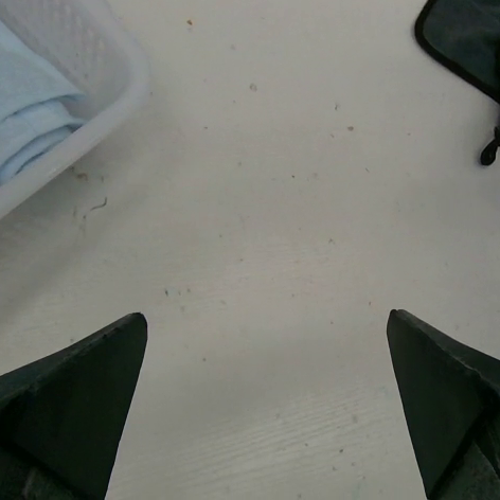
Q: How far ahead of the fingertips is the white basket at (127, 89), measured along the gripper's pointing direction in inches?
A: That'd be 6.7in.
Q: Tell me how much farther the gripper must advance to line up with the light blue towel at (3, 113). Give it in inches.
A: Still 6.1in.
Q: Checking alignment with the light blue towel at (3, 113): does the arm go left or right?
A: I'm going with left.
Q: Horizontal alignment with the white basket at (127, 89) requires moving which way, left or right?
A: left
